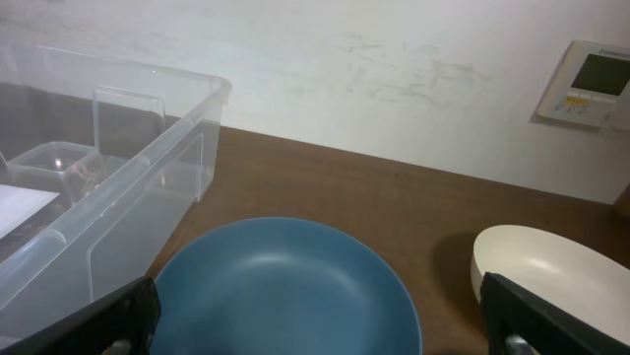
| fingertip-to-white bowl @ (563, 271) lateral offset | 29.8 cm to the right |
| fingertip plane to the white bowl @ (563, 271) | 22.7 cm |
